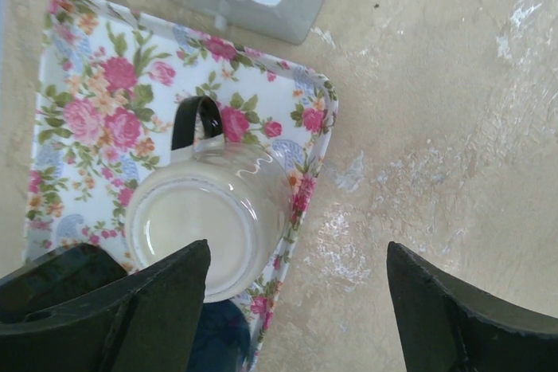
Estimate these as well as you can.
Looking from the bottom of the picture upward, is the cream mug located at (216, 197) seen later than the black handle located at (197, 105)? no
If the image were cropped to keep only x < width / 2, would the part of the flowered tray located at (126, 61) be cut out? no
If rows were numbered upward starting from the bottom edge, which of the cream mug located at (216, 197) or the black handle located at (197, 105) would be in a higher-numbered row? the black handle
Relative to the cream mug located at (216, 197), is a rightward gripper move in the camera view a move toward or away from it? away from
